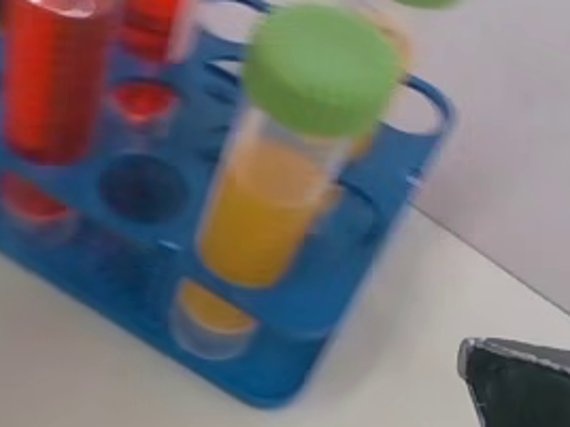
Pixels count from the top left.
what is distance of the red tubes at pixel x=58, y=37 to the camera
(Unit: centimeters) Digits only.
21.4
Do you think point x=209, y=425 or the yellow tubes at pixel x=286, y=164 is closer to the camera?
yellow tubes at pixel x=286, y=164
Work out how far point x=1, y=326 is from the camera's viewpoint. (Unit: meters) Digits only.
0.252
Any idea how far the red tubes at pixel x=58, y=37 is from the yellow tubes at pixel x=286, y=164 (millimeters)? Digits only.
68
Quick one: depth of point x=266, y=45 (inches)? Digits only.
7.5
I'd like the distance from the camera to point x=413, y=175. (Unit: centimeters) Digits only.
28.6
